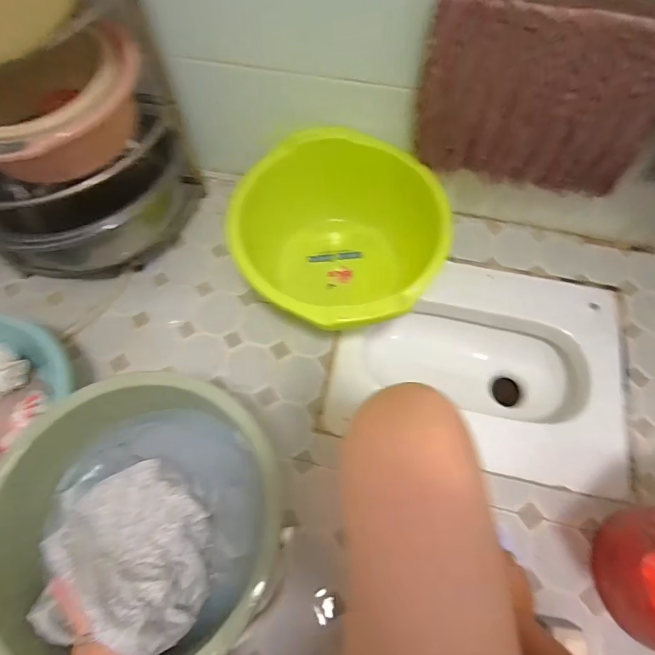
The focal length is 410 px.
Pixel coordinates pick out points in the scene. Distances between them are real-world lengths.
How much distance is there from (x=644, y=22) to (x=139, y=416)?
0.809m

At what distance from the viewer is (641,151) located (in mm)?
672

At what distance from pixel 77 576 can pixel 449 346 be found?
2.543 feet

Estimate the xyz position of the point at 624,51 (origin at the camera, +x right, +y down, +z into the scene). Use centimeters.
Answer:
(38.3, -35.7, 53.5)

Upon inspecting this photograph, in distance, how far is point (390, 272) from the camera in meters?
0.873

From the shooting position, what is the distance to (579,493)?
2.244ft

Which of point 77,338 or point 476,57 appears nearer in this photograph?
point 476,57

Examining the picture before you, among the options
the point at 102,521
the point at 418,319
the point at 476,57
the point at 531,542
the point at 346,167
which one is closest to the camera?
the point at 102,521

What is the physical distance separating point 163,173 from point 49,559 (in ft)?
2.141

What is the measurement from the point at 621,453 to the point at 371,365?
474 mm

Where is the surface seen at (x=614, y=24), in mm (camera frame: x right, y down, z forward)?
(354, -374, 510)

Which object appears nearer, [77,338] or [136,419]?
[136,419]

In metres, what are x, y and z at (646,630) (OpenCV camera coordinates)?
(0.443, 0.420, 0.575)

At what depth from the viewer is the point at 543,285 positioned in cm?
89.7

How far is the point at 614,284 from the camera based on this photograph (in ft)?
2.852

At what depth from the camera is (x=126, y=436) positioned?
556 mm

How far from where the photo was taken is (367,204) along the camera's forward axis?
2.724 feet

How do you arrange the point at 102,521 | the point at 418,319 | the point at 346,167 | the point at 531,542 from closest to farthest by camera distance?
the point at 102,521 → the point at 531,542 → the point at 346,167 → the point at 418,319

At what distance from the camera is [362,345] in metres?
0.871

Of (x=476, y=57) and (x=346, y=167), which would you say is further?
(x=346, y=167)

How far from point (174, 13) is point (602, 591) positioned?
3.810 feet

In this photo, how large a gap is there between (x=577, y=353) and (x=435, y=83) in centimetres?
57.6

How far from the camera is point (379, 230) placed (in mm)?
847
